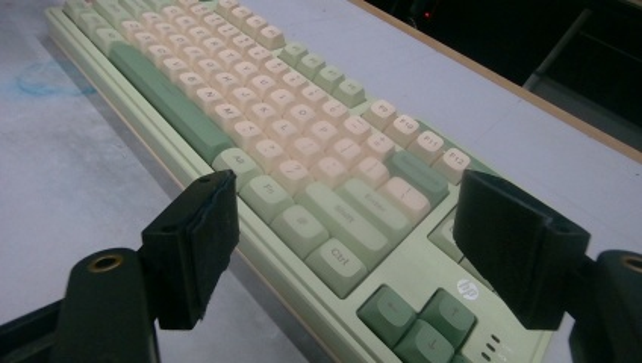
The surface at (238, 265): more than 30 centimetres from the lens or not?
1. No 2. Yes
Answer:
1
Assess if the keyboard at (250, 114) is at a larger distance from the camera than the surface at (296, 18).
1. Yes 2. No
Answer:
2
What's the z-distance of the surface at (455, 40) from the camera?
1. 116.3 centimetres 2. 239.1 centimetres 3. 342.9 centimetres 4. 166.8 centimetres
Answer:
4
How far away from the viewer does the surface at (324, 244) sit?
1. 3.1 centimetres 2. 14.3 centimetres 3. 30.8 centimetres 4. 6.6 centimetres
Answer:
2
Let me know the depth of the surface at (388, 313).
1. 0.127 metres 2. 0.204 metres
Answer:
1
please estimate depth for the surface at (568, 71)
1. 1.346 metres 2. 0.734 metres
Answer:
1
